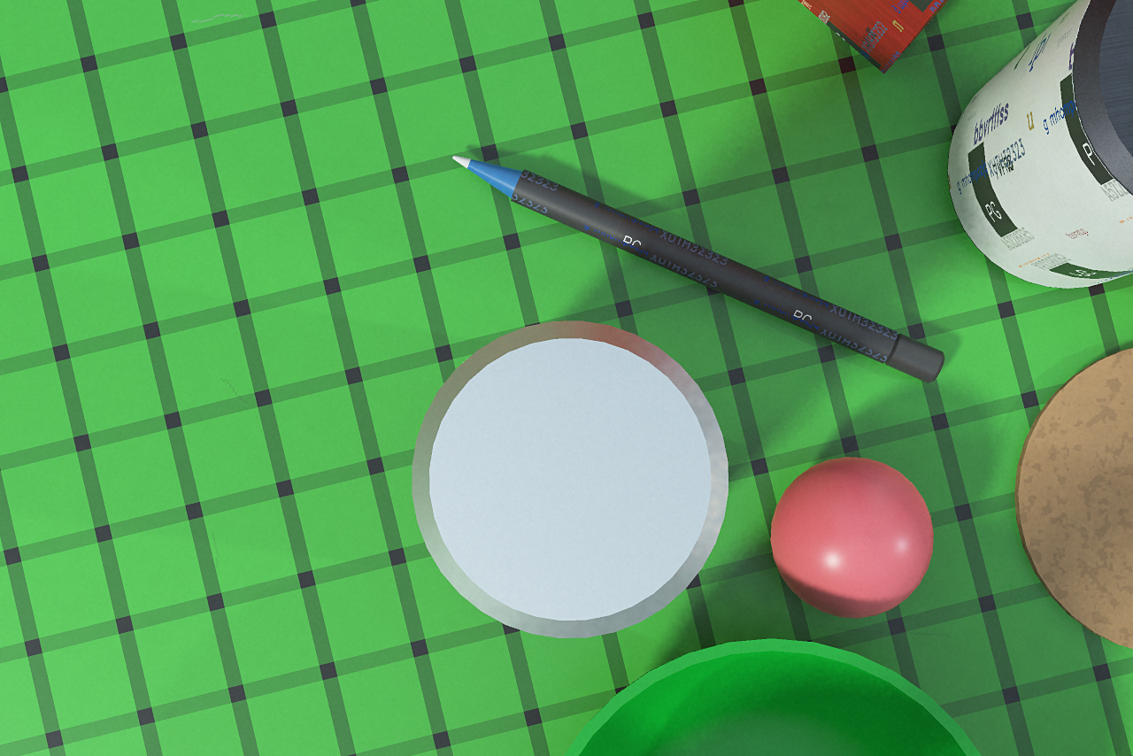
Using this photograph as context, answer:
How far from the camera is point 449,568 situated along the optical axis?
334 millimetres

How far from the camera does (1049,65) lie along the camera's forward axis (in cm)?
36.1

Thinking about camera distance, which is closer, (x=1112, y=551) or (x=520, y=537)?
(x=520, y=537)

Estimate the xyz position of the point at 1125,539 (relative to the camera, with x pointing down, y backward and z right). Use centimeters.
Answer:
(4.5, -45.0, 15.5)

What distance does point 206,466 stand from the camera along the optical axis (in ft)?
1.49

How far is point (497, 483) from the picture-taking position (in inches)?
13.10

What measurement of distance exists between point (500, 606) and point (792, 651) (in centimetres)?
10.0

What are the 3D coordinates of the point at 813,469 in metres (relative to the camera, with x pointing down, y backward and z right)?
(0.024, -0.429, 0.065)

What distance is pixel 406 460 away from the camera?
455 millimetres

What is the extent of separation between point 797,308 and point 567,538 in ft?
0.46

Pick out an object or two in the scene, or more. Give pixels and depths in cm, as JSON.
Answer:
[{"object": "pen", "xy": [712, 270], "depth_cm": 44.8}]

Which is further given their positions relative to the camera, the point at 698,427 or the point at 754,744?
the point at 754,744

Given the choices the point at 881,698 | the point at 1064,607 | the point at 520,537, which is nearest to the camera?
the point at 520,537

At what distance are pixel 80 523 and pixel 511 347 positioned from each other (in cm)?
17.9

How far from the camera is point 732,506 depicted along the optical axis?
0.45m

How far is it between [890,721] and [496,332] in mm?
150

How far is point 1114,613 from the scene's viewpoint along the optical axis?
0.45 m

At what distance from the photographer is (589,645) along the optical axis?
1.484 ft
